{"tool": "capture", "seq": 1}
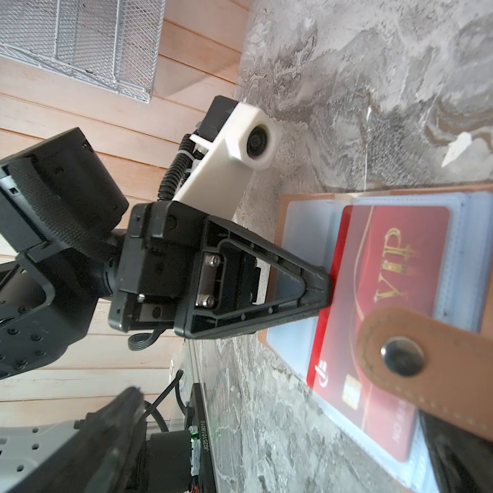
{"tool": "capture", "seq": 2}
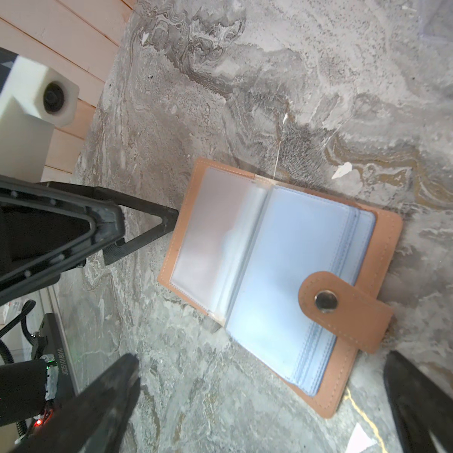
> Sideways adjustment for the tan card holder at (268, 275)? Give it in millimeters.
Right 2 millimeters
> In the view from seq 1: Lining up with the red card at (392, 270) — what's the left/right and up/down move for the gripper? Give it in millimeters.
Right 41 millimeters; up 28 millimeters
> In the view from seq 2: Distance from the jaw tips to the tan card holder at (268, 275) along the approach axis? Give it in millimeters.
62 millimeters
